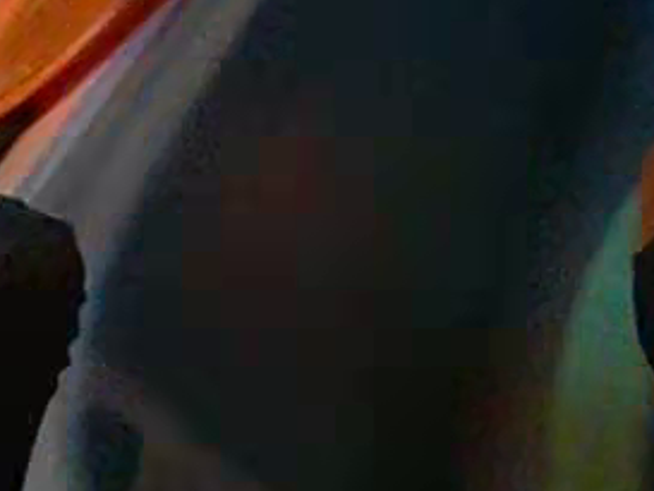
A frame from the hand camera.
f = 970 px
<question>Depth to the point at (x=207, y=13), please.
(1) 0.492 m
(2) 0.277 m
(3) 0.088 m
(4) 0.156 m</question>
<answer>(2)</answer>
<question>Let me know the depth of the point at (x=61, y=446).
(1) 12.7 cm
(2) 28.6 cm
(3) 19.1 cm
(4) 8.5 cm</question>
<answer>(3)</answer>
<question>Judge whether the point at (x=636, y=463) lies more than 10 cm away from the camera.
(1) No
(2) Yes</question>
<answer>(2)</answer>
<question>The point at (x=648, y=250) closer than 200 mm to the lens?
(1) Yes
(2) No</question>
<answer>(1)</answer>
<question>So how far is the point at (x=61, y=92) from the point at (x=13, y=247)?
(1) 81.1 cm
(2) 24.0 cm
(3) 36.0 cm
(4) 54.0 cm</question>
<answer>(2)</answer>
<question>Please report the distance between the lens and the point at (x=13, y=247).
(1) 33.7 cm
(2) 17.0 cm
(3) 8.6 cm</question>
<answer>(3)</answer>
